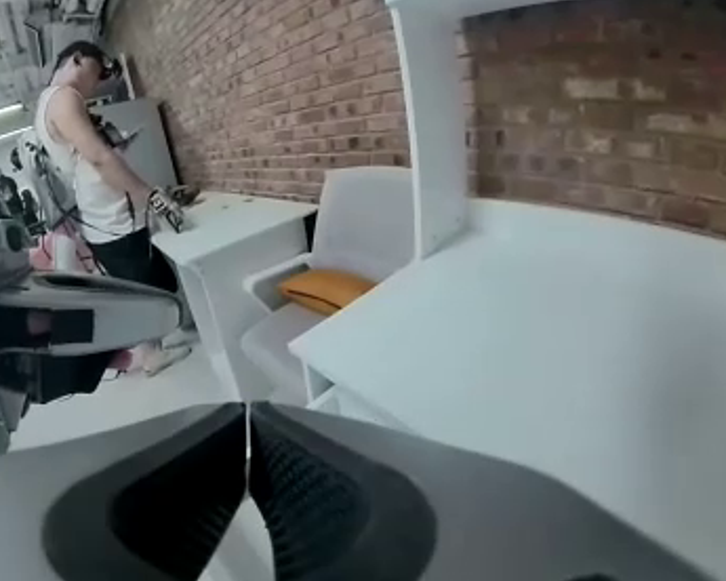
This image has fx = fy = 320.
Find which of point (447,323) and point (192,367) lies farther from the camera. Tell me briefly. Between point (192,367) and point (447,323), the one that lies farther from the camera is point (192,367).
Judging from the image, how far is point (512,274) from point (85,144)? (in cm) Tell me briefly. The Euclidean distance from point (512,274) to point (85,144) measures 124.1 cm.
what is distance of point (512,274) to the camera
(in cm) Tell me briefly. Point (512,274) lies at roughly 61.6 cm from the camera.
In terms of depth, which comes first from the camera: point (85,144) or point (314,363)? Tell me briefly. Comparing point (85,144) with point (314,363), the nearer to the camera is point (314,363).
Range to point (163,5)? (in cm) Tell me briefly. Point (163,5) is at a depth of 120.2 cm.
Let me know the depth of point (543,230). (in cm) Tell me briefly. The camera sees point (543,230) at a depth of 70.9 cm.
